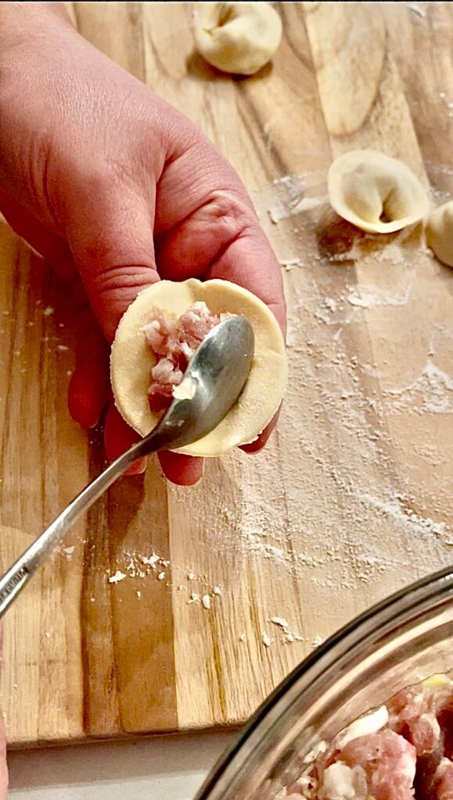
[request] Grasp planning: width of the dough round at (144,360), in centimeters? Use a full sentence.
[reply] The dough round at (144,360) is roughly 5.9 centimeters across.
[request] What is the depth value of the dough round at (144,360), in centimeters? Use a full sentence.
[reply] In this image, the depth of the dough round at (144,360) is roughly 39.1 centimeters.
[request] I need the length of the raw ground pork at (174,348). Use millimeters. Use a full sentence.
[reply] The overall length of the raw ground pork at (174,348) works out to 38 millimeters.
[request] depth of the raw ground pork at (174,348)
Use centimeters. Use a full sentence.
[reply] The raw ground pork at (174,348) is at a depth of 38.5 centimeters.
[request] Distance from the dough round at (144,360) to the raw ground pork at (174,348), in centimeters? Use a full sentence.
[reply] The distance of the raw ground pork at (174,348) from the dough round at (144,360) is about 1.2 centimeters.
